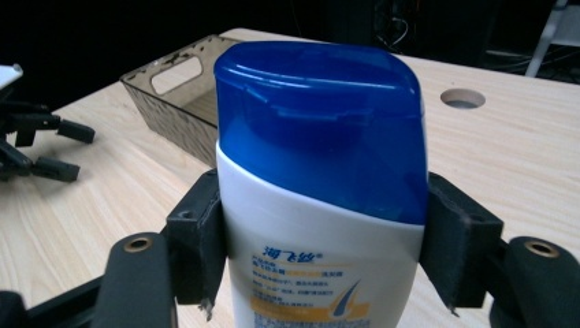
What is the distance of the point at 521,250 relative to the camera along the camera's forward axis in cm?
6.1

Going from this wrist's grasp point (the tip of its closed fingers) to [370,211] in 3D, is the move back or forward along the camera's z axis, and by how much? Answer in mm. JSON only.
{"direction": "back", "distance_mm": 42}

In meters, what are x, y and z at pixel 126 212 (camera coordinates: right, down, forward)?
(-0.170, 0.051, 0.308)

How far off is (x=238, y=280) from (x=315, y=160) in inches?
1.78

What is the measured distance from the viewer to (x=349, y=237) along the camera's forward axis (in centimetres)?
7.0

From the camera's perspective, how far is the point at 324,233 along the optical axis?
0.228 feet

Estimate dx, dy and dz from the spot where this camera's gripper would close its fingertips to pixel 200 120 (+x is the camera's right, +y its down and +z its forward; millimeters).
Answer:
(-90, -46, 160)

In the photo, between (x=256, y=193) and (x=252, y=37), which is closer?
(x=256, y=193)

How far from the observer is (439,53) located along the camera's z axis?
5.007ft

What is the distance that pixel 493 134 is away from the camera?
308mm

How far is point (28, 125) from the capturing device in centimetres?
36.2

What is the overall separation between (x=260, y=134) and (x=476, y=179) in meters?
0.270

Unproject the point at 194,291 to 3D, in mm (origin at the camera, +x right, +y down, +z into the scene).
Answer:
(-23, 32, 74)

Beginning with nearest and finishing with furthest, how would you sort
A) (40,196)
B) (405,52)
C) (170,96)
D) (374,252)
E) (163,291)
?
(163,291), (374,252), (40,196), (170,96), (405,52)

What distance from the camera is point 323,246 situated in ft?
0.232

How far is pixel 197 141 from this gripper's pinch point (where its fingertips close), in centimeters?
23.1

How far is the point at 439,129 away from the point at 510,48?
1.819m

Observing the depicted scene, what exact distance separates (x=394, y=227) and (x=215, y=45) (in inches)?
17.74

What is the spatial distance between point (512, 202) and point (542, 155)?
0.244 feet

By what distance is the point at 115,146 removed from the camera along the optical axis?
1.329 ft

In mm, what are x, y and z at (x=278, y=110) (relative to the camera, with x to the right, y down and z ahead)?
(-2, -11, 63)

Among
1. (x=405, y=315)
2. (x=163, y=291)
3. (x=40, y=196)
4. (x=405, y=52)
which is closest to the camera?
(x=163, y=291)

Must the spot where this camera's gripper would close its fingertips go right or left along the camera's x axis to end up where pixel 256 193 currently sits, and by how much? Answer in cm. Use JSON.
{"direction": "left", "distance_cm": 1.7}

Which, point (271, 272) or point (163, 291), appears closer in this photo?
point (163, 291)

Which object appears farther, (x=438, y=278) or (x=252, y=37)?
(x=252, y=37)

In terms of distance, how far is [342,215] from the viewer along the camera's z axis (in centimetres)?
6.8

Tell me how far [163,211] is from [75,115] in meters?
0.328
